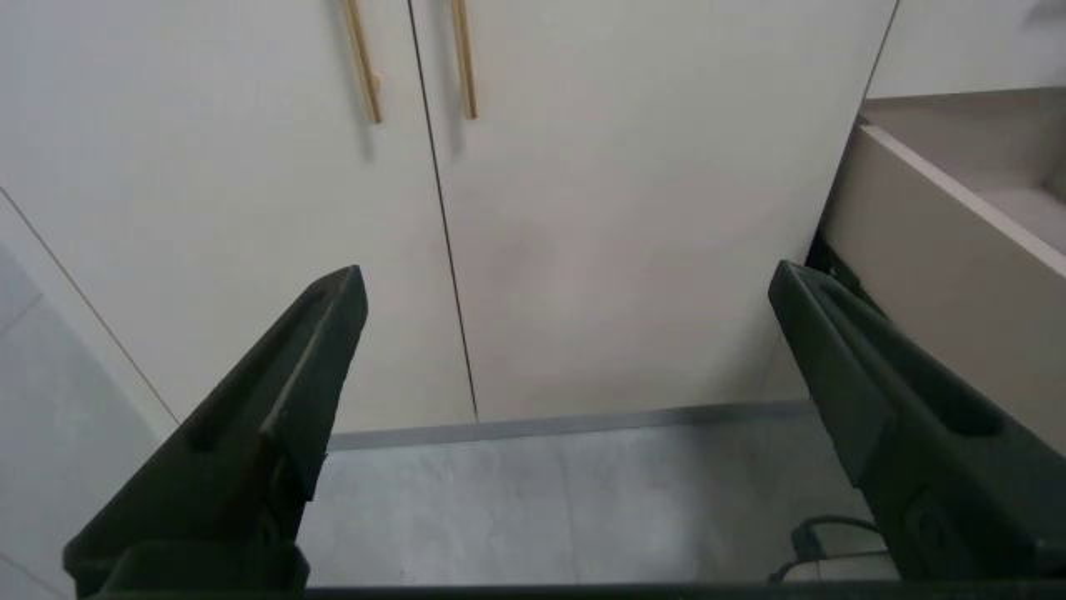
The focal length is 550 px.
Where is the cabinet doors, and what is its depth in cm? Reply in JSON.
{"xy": [582, 199], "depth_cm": 52.6}
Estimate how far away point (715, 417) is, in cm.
85.5
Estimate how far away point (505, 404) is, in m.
0.714
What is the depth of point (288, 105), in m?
0.432
